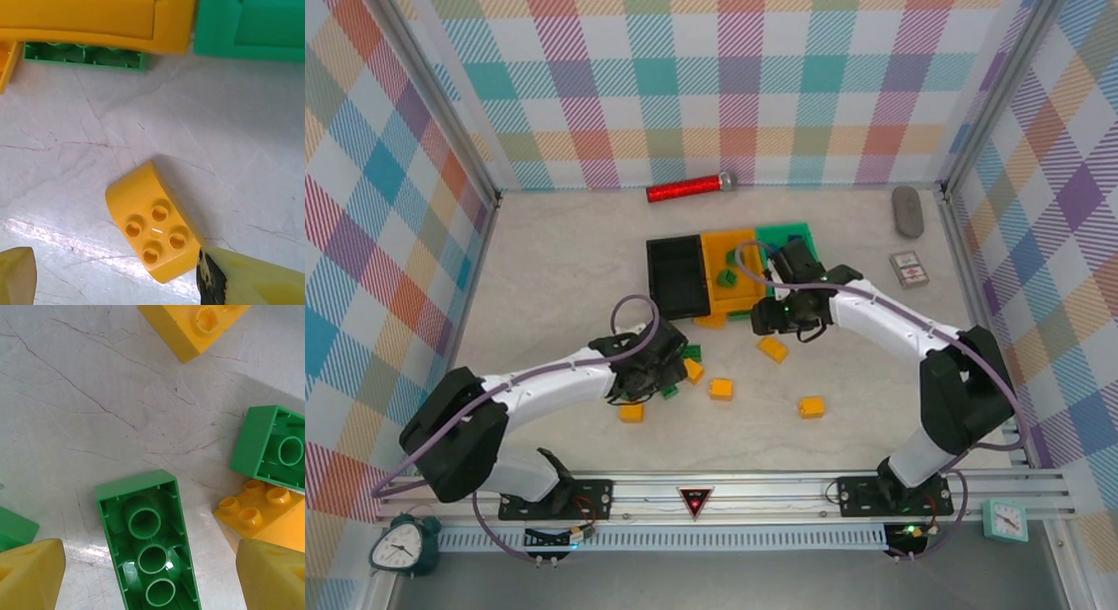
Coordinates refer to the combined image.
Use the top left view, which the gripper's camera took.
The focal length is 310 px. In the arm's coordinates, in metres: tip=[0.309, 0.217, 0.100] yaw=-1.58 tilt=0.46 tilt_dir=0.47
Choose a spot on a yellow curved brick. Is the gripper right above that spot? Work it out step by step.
Yellow curved brick: pixel (152, 220)
Where the gripper would land: (144, 207)
Error right in the image ≈ 0.004 m
Error up in the image ≈ -0.006 m
Image right, in the arm's axes = (cos(yaw), sin(yaw)) = (cos(-1.58), sin(-1.58)) = (-0.009, -1.000)
Image up, in the arm's axes = (-sin(yaw), cos(yaw)) = (1.000, -0.009)
Move = error right × image right + error up × image up = 0.004 × (-0.009, -1.000) + (-0.006) × (1.000, -0.009) = (-0.006, -0.004) m
New position = tip + move = (0.309, 0.217) + (-0.006, -0.004) = (0.303, 0.213) m
Distance to move = √((-0.006)² + (-0.004)²) = 0.007 m
Lined up (within 0.02 m)? 0.007 < 0.02, so yes
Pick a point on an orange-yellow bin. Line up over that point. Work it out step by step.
Orange-yellow bin: pixel (59, 11)
Where the gripper would land: (144, 207)
Error right in the image ≈ -0.034 m
Error up in the image ≈ 0.093 m
Image right, in the arm's axes = (cos(yaw), sin(yaw)) = (cos(-1.58), sin(-1.58)) = (-0.009, -1.000)
Image up, in the arm's axes = (-sin(yaw), cos(yaw)) = (1.000, -0.009)
Move = error right × image right + error up × image up = -0.034 × (-0.009, -1.000) + 0.093 × (1.000, -0.009) = (0.093, 0.033) m
New position = tip + move = (0.309, 0.217) + (0.093, 0.033) = (0.402, 0.250) m
Distance to move = √(0.093² + 0.033²) = 0.099 m
Lined up already (within 0.02 m)? 0.099 ≥ 0.02, so no
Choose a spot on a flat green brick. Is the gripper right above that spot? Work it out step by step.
Flat green brick: pixel (87, 56)
Where the gripper would land: (144, 207)
Error right in the image ≈ -0.029 m
Error up in the image ≈ 0.078 m
Image right, in the arm's axes = (cos(yaw), sin(yaw)) = (cos(-1.58), sin(-1.58)) = (-0.009, -1.000)
Image up, in the arm's axes = (-sin(yaw), cos(yaw)) = (1.000, -0.009)
Move = error right × image right + error up × image up = -0.029 × (-0.009, -1.000) + 0.078 × (1.000, -0.009) = (0.078, 0.028) m
New position = tip + move = (0.309, 0.217) + (0.078, 0.028) = (0.387, 0.245) m
Distance to move = √(0.078² + 0.028²) = 0.083 m
Lined up (within 0.02 m)? 0.083 ≥ 0.02, so no
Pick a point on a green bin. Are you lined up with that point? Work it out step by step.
Green bin: pixel (281, 27)
Where the gripper would land: (144, 207)
Error right in the image ≈ 0.055 m
Error up in the image ≈ 0.078 m
Image right, in the arm's axes = (cos(yaw), sin(yaw)) = (cos(-1.58), sin(-1.58)) = (-0.009, -1.000)
Image up, in the arm's axes = (-sin(yaw), cos(yaw)) = (1.000, -0.009)
Move = error right × image right + error up × image up = 0.055 × (-0.009, -1.000) + 0.078 × (1.000, -0.009) = (0.078, -0.056) m
New position = tip + move = (0.309, 0.217) + (0.078, -0.056) = (0.387, 0.161) m
Distance to move = √(0.078² + (-0.056)²) = 0.096 m
Lined up (within 0.02 m)? 0.096 ≥ 0.02, so no
